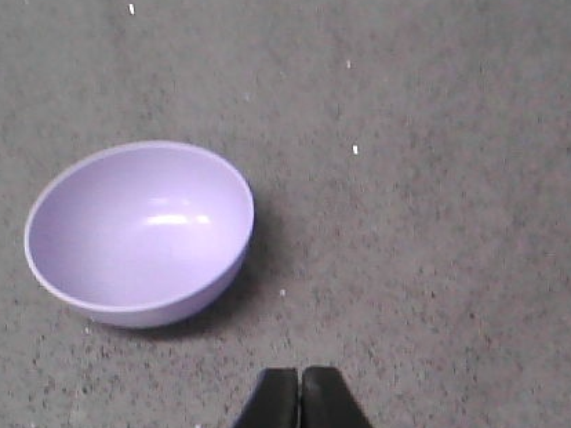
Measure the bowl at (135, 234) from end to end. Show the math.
True span ≈ 13.3 cm
Edge pixels: (25, 234), (250, 234)
Apparent span = 250 − 25 = 225 px
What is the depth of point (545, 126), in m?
0.529
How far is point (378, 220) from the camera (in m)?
0.475
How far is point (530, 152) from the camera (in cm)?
51.2
